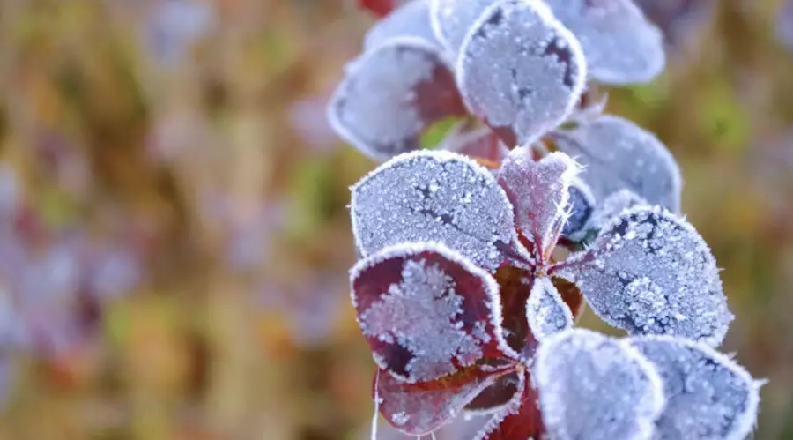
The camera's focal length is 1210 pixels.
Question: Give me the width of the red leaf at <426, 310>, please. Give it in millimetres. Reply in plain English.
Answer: Around 16 millimeters, I'd say.

